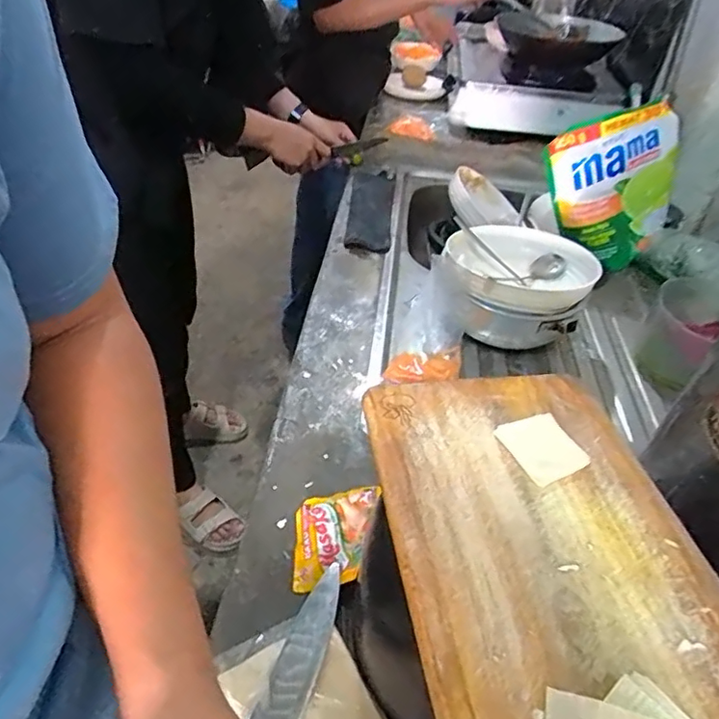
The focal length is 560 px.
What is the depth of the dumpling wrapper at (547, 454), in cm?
38.6
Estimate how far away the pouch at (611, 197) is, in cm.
86.3
